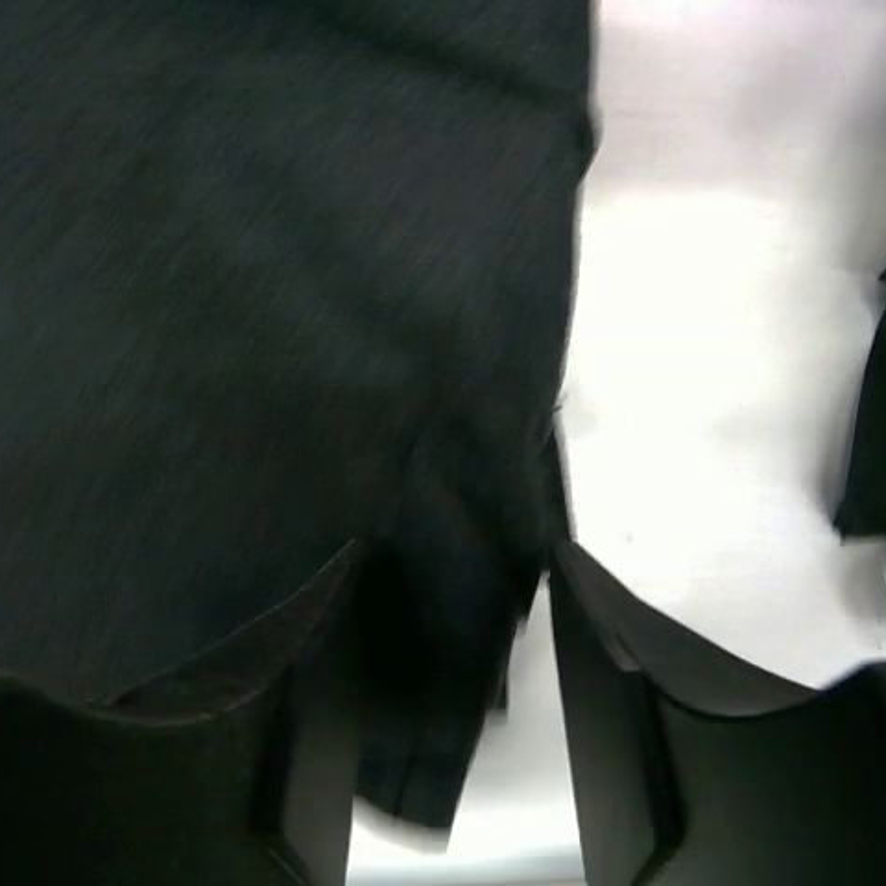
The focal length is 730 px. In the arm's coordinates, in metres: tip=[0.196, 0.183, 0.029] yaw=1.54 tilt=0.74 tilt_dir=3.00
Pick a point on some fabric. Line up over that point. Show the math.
Fabric: pixel (222, 263)
Going straight down, the gripper lands at: (450, 531)
Error right in the image: about -0.052 m
Error up in the image: about 0.065 m
Image right, in the arm's axes = (cos(yaw), sin(yaw)) = (cos(1.54), sin(1.54)) = (0.031, 1.000)
Image up, in the arm's axes = (-sin(yaw), cos(yaw)) = (-1.000, 0.031)
Move = error right * image right + error up * image up = -0.052 * (0.031, 1.000) + 0.065 * (-1.000, 0.031) = (-0.067, -0.050) m
Target = tip + move = (0.196, 0.183) + (-0.067, -0.050) = (0.129, 0.133) m
Distance to move = sqrt((-0.067)^2 + (-0.050)^2) = 0.084 m
Lined up before moving (within 0.02 m)? 0.084 >= 0.02, so no
